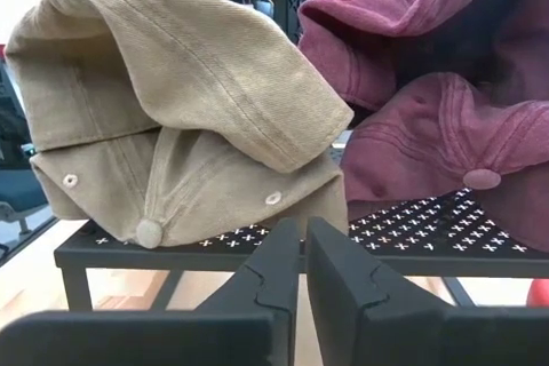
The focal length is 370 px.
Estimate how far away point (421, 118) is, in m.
0.250
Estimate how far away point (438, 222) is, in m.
0.260
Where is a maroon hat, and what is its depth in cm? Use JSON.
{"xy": [483, 52], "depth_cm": 26.4}
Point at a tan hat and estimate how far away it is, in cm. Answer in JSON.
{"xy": [188, 117], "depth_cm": 18.8}
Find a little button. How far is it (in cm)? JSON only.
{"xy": [480, 178], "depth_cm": 23.0}
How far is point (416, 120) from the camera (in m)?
0.251
